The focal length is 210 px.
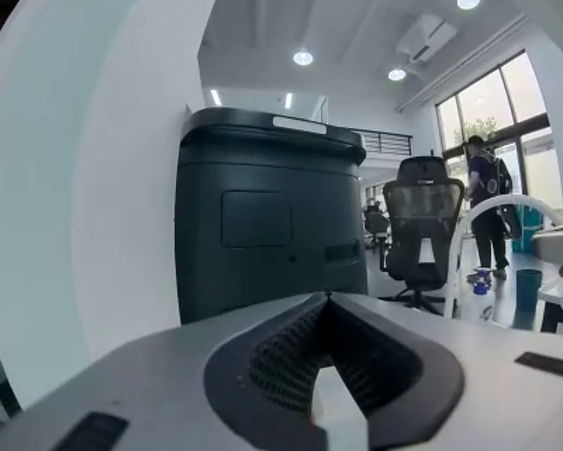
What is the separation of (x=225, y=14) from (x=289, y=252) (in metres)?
6.122

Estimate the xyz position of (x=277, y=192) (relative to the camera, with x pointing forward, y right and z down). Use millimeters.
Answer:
(494, -9, -76)

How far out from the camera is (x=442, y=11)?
2250mm

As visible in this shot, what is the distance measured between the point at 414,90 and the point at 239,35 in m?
5.214

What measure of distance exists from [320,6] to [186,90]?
5435 mm

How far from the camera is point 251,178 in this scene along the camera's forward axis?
0.477m

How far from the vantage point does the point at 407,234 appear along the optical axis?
120.8 centimetres

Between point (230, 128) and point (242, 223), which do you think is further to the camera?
point (242, 223)

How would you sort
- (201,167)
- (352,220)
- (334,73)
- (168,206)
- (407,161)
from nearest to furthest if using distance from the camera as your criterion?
(168,206), (201,167), (352,220), (407,161), (334,73)

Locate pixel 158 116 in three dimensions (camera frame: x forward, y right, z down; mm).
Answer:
(299, -204, -165)

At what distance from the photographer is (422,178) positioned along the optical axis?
3.522 feet

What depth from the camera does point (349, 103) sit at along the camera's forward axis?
526.4 cm

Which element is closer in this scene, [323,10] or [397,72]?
[323,10]

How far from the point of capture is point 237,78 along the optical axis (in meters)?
5.020

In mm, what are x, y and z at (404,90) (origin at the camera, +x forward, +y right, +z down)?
(4979, 3702, -4088)

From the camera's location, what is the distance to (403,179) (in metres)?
1.157

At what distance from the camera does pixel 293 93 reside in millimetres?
5188

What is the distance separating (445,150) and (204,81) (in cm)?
707.8

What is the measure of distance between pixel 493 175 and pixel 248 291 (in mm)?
2242

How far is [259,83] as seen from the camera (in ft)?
16.784

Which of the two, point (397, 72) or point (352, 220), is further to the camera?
point (397, 72)

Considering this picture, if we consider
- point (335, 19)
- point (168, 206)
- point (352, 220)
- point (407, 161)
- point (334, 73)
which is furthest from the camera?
point (334, 73)

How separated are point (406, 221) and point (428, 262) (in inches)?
11.61
